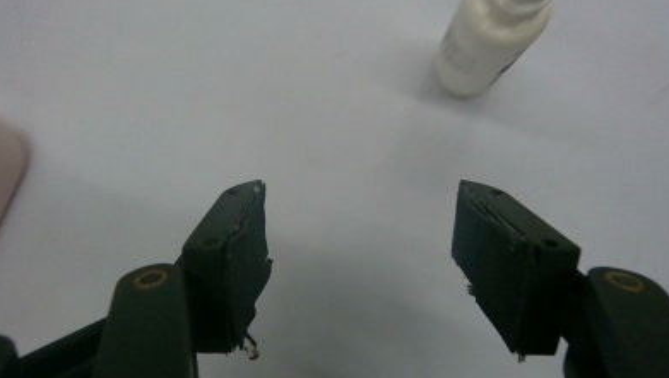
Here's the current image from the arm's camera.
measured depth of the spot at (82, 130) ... 183mm
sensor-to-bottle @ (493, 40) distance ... 127mm
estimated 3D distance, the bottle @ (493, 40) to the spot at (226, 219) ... 107mm
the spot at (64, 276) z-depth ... 175mm
